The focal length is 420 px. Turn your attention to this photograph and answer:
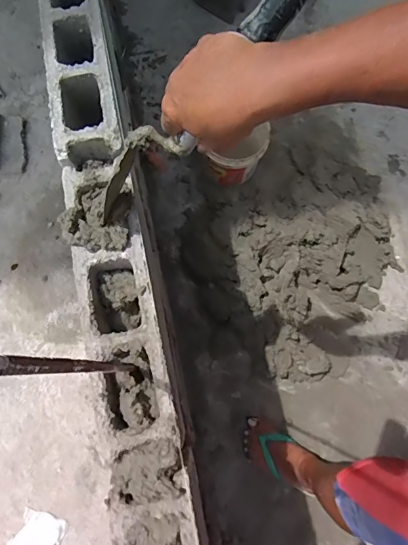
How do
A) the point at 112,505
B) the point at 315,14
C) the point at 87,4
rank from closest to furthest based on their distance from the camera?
the point at 112,505 < the point at 87,4 < the point at 315,14

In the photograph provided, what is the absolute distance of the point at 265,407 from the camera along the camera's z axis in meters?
1.195

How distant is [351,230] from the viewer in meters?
1.236

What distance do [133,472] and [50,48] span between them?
610 mm

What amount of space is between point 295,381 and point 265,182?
618 mm

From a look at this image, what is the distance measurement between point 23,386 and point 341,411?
87.3 centimetres

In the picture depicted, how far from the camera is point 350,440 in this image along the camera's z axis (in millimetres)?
1176

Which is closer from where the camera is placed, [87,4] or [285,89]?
[285,89]

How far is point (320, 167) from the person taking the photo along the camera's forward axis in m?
1.289

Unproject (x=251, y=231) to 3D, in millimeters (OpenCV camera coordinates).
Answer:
(135, -119, 1199)

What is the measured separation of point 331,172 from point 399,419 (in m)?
0.726

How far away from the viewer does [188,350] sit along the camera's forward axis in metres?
1.225

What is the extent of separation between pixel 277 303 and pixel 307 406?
0.961 feet

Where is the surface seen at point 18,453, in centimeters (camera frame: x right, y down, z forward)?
(-50.6, 48.8, 118.0)

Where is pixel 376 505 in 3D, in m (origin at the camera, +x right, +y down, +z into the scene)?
(0.248, 0.332, 0.640)

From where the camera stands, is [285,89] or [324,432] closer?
[285,89]

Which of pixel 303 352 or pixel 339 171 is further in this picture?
pixel 339 171

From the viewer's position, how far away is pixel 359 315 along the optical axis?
1.246m

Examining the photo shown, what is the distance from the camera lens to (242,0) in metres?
1.485

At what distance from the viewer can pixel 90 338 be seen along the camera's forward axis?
525mm

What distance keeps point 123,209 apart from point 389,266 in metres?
0.983

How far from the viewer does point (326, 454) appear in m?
1.162

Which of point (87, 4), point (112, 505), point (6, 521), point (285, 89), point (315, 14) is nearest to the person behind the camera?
point (285, 89)
